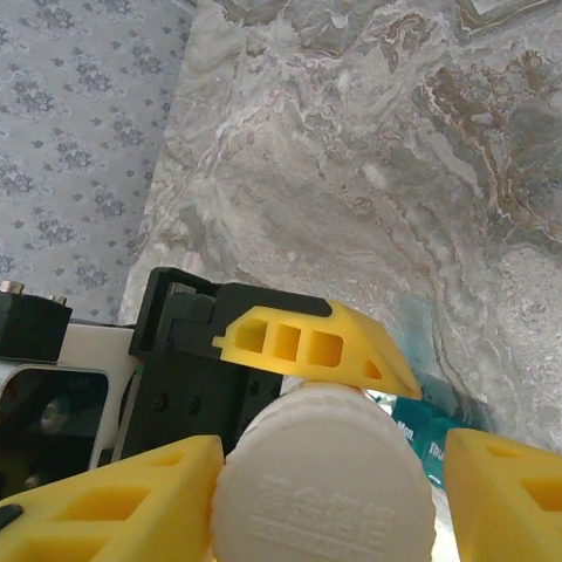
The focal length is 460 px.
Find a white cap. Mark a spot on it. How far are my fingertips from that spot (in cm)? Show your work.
Where the fingertips would meet: at (335, 454), depth ≈ 9.3 cm
White cap: at (322, 482), depth ≈ 8.1 cm
Forward = object depth − fingertip depth = 8.1 − 9.3 = -1.2 cm
Right of the fingertips ≈ -0.2 cm
Down from the fingertips ≈ 0.0 cm
Straight-line distance = √(forward² + right² + down²) = √((-1.2)² + (-0.2)² + 0.0²) = 1.2 cm
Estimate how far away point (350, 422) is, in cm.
8.4
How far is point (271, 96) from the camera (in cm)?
50.6
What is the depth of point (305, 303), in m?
0.146
